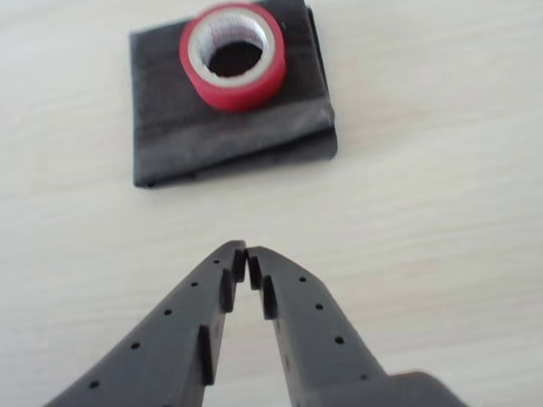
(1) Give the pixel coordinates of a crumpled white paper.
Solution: can't see any crumpled white paper
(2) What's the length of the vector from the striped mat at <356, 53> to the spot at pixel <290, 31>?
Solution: not in view
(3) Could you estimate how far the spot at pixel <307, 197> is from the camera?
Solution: around 23.3 cm
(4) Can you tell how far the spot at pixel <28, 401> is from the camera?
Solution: around 22.6 cm
